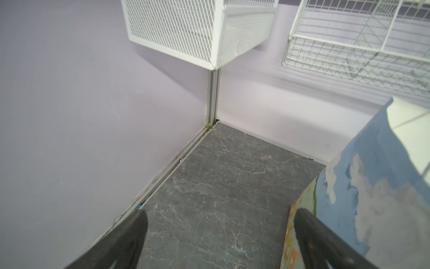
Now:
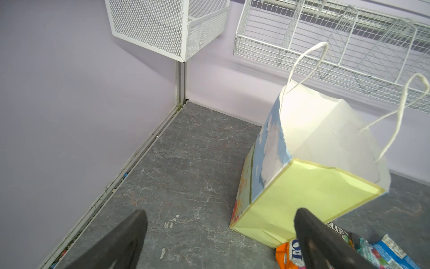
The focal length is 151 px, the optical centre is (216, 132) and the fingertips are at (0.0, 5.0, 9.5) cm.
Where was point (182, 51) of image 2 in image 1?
[213, 54]
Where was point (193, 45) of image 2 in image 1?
[229, 47]
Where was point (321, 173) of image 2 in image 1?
out of view
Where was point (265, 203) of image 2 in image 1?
out of view
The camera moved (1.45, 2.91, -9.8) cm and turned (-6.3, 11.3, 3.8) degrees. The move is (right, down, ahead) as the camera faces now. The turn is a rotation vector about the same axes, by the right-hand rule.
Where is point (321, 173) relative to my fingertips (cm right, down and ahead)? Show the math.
Same point in image 1: out of view, so can't triangulate
Depth ~ 17.4 cm
Right of the camera ~ 12.0 cm
Down from the camera ~ 4.4 cm
Offset = (right, down, depth) - fingertips = (12.0, 4.4, 17.4) - (0.0, 5.0, 9.5) = (12.0, -0.6, 7.9) cm
Between the fingers? no
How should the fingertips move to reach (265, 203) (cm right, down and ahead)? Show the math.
Same point in image 1: out of view, so can't triangulate
Depth ~ 23.6 cm
Right of the camera ~ 7.6 cm
Down from the camera ~ 10.3 cm
Offset = (right, down, depth) - fingertips = (7.6, 10.3, 23.6) - (0.0, 5.0, 9.5) = (7.6, 5.3, 14.1) cm
Between the fingers? no
